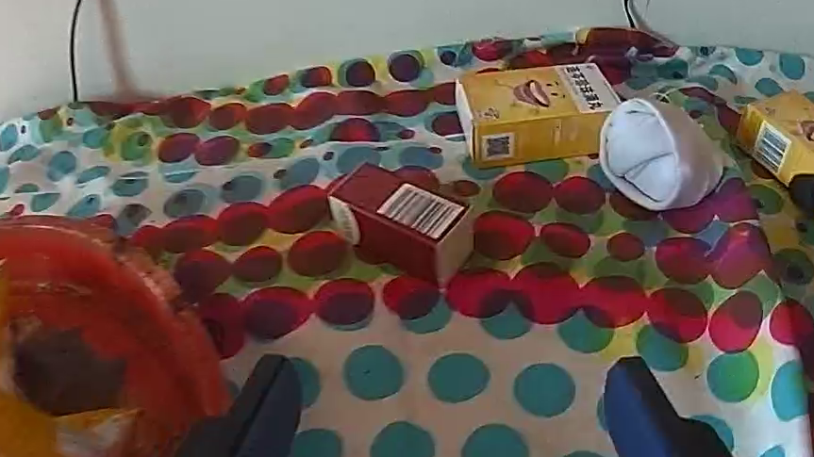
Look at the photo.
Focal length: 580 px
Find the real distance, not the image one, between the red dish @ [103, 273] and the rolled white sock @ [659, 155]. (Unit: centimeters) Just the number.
27.5
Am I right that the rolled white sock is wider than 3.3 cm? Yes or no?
yes
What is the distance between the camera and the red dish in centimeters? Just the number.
24.0
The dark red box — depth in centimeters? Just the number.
25.1
